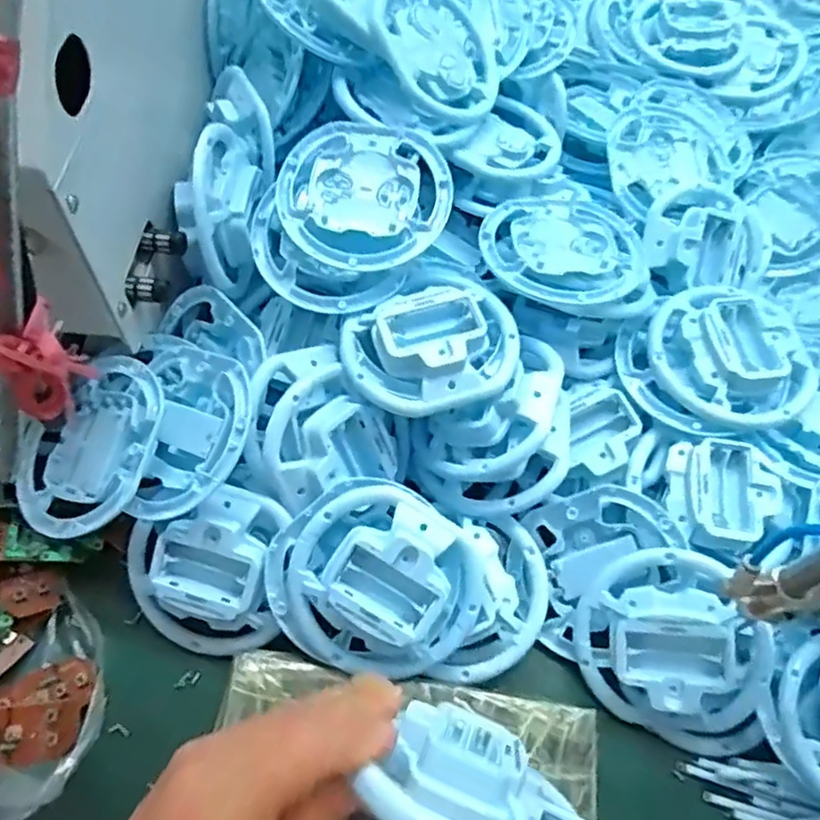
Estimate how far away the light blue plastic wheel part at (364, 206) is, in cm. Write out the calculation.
Edge pixels: (275, 197), (453, 197)
Actual size: about 11.2 cm
Size in the image = 453 - 275 = 178 px
Focal length: about 660 px
Depth = focal length * actual size / size in the image = 660 * 11.2 / 178 = 41.5 cm
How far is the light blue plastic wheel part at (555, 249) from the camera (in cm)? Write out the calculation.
Edge pixels: (478, 246), (647, 266)
Actual size: about 11.1 cm
Size in the image = sqrt((647 - 478)^2 + (266 - 246)^2) = 170 px
Depth = focal length * actual size / size in the image = 660 * 11.1 / 170 = 43.1 cm
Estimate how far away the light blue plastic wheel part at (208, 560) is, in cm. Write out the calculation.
Edge pixels: (226, 484), (226, 657)
Actual size: about 10.0 cm
Size in the image = 657 - 484 = 173 px
Depth = focal length * actual size / size in the image = 660 * 10.0 / 173 = 38.2 cm
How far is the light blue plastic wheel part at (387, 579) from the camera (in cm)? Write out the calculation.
Edge pixels: (264, 575), (481, 575)
Actual size: about 11.8 cm
Size in the image = 481 - 264 = 217 px
Depth = focal length * actual size / size in the image = 660 * 11.8 / 217 = 35.9 cm
